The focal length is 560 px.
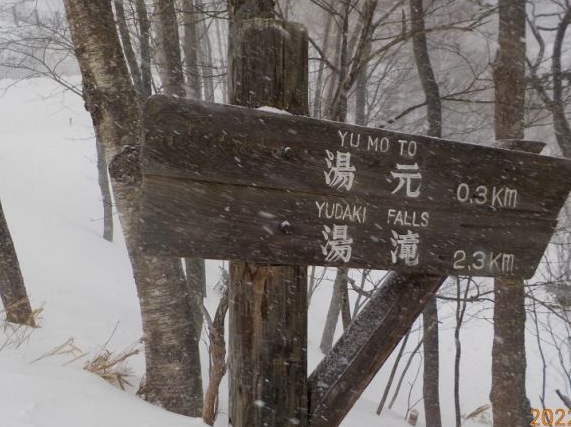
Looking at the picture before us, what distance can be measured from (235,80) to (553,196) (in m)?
1.15

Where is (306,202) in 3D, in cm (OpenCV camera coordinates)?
(6, -3, 161)

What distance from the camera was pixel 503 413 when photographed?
636 cm

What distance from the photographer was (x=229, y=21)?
2.84m

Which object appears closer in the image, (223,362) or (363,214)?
(363,214)

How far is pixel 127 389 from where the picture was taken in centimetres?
414

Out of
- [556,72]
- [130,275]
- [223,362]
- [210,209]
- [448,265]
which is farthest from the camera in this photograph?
[130,275]

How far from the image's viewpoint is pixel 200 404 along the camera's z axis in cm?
395

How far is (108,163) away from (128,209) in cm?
36

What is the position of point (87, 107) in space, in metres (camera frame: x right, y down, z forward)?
(-1.28, -0.68, 3.60)

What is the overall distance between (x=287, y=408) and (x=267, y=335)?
0.80ft

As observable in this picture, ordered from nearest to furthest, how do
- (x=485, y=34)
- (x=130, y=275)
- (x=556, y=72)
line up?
(x=485, y=34) → (x=556, y=72) → (x=130, y=275)

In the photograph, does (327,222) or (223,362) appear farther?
(223,362)

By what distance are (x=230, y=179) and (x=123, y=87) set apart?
2.38 meters

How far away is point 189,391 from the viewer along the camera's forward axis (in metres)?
3.91

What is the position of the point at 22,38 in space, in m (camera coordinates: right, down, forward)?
(-3.68, -2.45, 7.76)

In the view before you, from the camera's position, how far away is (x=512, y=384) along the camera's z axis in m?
6.31

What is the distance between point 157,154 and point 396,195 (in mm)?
727

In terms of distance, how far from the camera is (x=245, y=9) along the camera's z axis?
9.10 feet

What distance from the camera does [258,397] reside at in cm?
172

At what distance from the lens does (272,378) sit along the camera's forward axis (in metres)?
1.72

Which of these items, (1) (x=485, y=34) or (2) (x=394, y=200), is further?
(1) (x=485, y=34)

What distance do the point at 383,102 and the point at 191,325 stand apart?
8.56m
